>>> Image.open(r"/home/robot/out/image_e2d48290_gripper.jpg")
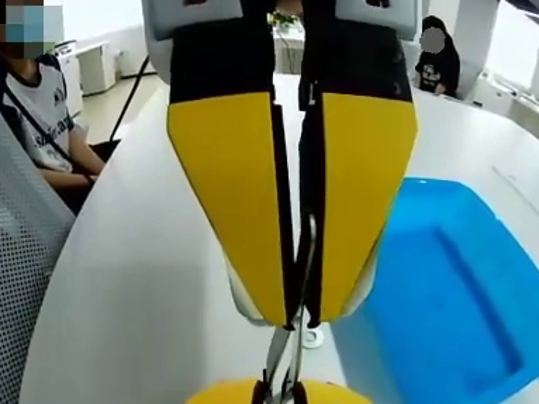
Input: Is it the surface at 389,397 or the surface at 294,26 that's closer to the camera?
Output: surface at 389,397
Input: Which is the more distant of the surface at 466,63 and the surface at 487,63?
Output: surface at 487,63
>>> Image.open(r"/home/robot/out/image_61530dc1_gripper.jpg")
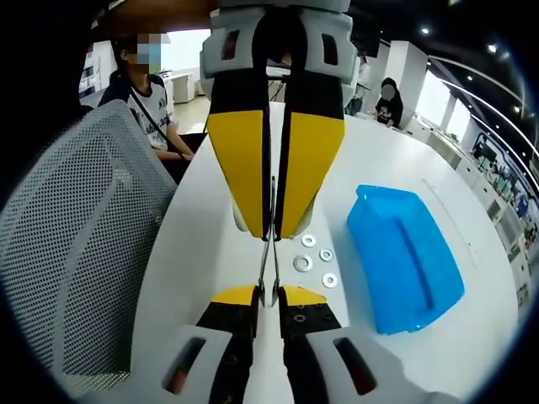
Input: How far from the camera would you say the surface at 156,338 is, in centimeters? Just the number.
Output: 9.6
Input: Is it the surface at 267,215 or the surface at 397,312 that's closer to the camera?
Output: surface at 267,215
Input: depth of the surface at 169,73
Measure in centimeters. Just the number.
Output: 285.0
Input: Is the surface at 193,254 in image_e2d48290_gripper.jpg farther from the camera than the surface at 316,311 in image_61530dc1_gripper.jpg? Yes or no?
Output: yes
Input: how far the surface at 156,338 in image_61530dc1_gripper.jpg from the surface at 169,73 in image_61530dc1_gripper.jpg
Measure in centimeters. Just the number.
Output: 487.1
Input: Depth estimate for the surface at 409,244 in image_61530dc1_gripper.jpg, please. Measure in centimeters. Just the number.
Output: 19.4
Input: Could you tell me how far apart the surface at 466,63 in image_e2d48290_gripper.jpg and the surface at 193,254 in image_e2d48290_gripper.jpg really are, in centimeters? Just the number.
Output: 253.9
